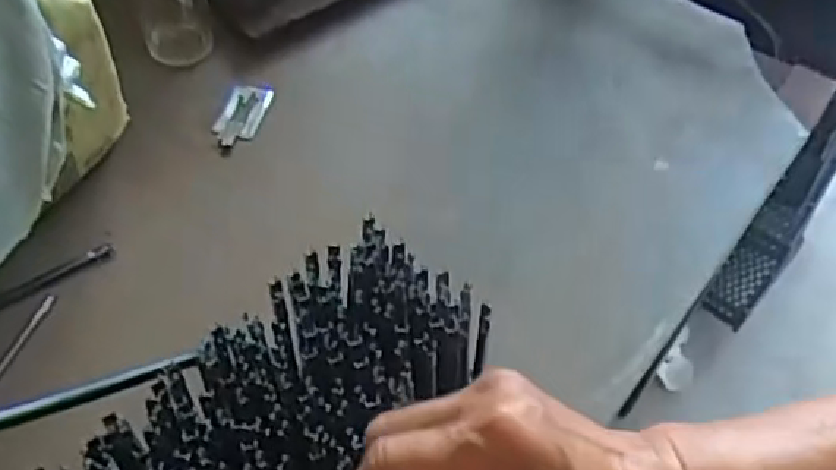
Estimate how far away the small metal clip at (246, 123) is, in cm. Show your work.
Endpoints: (258, 85), (222, 152)
Physical size ≈ 5.9 cm
Apparent size = sqrt((258 - 222)^2 + (152 - 85)^2) = 76 px
Focal length ≈ 880 px
Distance = focal length * physical size / apparent size = 880 * 5.9 / 76 = 68.3 cm
